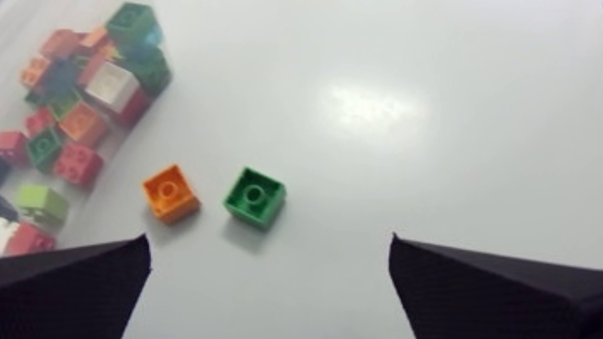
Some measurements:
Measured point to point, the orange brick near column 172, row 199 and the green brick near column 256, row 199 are 6cm apart.
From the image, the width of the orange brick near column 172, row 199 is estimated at 3cm.
